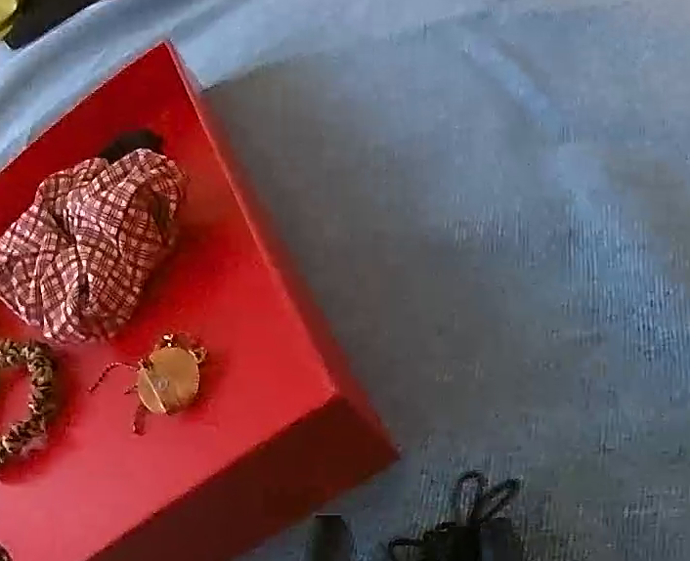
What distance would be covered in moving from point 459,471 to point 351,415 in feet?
0.102

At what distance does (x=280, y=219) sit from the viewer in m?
0.209

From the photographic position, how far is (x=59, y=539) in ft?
0.548

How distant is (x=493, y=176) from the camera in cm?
17.8

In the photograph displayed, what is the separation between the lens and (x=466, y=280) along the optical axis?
15.9 cm

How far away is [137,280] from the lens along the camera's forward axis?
20.1 cm

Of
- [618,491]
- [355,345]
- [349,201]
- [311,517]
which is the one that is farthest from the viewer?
[349,201]

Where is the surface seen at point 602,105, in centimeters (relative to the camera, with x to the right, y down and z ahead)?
(8.1, -6.0, 17.7)

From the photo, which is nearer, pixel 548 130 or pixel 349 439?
pixel 349 439

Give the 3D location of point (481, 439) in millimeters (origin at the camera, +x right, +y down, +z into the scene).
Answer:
(31, 36, 132)

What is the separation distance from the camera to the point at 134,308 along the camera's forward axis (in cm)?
21.2

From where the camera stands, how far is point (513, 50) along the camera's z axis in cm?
21.2

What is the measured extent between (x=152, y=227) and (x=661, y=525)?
0.180m

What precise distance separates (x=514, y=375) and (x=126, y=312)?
0.135m

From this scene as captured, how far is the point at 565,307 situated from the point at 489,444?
0.040m

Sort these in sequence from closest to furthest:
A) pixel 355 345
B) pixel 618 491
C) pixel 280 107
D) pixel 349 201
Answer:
pixel 618 491
pixel 355 345
pixel 349 201
pixel 280 107

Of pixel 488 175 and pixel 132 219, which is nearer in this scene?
pixel 488 175

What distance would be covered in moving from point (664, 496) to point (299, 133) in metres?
0.186

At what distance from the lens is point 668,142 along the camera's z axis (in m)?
0.158

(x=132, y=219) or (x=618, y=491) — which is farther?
(x=132, y=219)

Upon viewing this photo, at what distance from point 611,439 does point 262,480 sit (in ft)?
0.250

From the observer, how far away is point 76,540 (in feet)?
0.536

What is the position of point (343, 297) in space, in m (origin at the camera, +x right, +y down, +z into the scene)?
(0.000, 0.005, 0.175)
